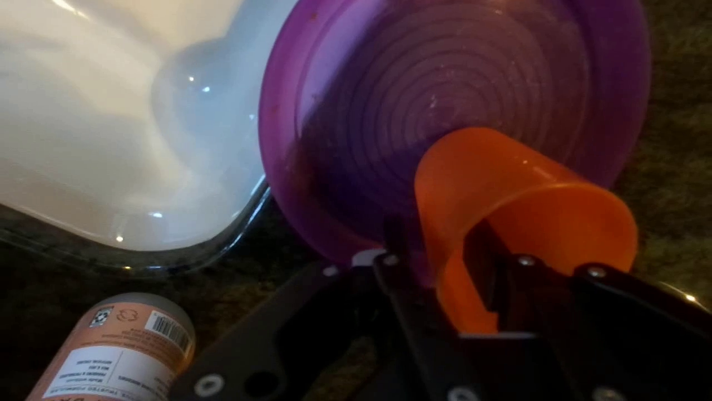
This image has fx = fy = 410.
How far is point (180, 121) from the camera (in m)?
0.217
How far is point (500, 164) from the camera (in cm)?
15.7
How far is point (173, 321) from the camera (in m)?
0.234
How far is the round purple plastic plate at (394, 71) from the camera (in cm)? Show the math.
Actual span ~ 18.8 cm
Opposite edges: (259, 131), (638, 131)
Span in pixels = 638 - 259 = 379 px
Depth = focal length * actual span / span in pixels = 410 * 18.8 / 379 = 20.3 cm
